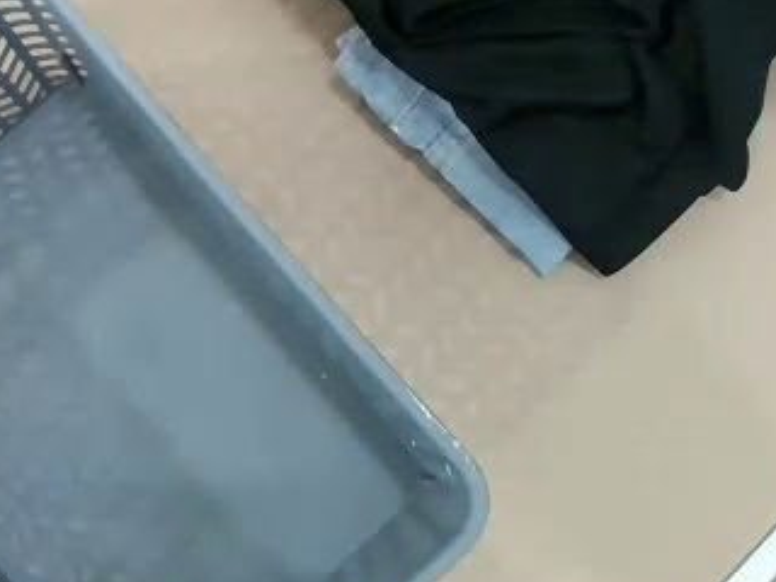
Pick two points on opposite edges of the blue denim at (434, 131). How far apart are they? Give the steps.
Real span ≈ 15.5 cm
Edges: (340, 37), (561, 258)
Span in the image = √((561 - 340)² + (258 - 37)²) = 313 px
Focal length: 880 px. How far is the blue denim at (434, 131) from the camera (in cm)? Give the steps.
Distance = focal length × real span / span in the image = 880 × 15.5 / 313 = 43.6 cm
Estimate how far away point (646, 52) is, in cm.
37.7
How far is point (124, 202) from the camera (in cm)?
41.5
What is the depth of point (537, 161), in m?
0.397
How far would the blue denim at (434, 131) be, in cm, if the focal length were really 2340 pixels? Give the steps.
Distance = focal length × real span / span in the image = 2340 × 15.5 / 313 = 115.9 cm
